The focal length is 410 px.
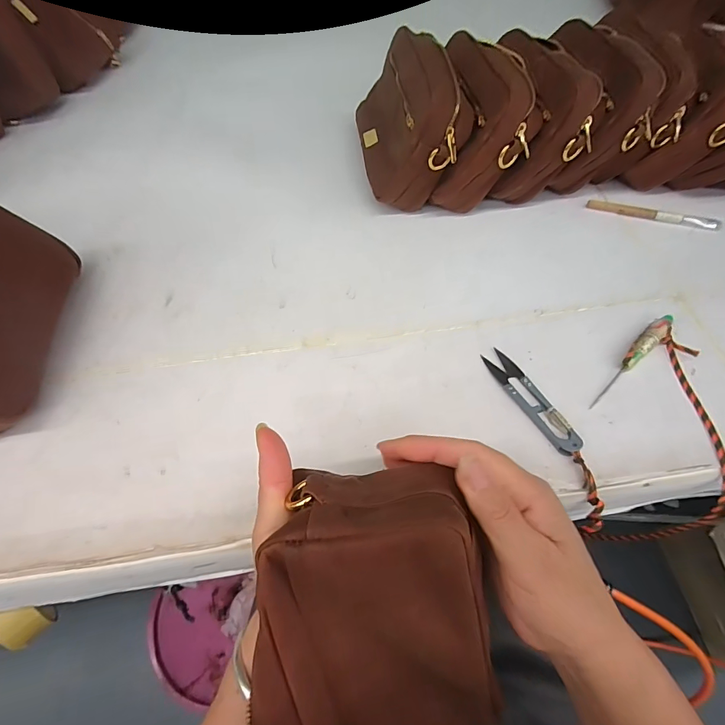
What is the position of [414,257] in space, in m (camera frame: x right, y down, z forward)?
(0.054, -0.109, 0.425)

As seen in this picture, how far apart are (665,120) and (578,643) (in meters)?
0.467

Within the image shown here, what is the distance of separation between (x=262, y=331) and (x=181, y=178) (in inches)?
11.21

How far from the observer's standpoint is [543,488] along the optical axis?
22.3cm

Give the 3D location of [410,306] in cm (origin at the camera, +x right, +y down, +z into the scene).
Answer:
(4.5, -5.3, 38.8)

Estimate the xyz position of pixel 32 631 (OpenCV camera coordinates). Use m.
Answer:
(-0.385, 0.314, 0.479)

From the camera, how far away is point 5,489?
0.303 m

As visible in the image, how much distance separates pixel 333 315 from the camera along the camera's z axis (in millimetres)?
383

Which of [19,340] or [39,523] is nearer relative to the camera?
[39,523]

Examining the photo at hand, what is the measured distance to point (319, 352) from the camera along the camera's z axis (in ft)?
1.177

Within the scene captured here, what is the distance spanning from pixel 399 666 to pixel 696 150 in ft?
1.751

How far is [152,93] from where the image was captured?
63.9cm

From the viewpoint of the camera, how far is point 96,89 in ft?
2.182

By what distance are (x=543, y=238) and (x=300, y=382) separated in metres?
0.302

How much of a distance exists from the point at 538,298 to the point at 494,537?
25.5 centimetres

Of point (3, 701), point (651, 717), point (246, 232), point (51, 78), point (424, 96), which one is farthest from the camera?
point (3, 701)

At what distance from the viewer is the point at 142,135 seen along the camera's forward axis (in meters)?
0.586

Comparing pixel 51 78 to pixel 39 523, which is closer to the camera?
pixel 39 523

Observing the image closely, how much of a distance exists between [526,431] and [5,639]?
1.986 ft

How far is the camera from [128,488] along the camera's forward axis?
30.2 centimetres

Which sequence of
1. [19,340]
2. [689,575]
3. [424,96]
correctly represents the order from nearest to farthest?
[19,340]
[424,96]
[689,575]

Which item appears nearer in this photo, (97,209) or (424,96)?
(424,96)

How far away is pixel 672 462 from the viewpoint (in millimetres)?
300
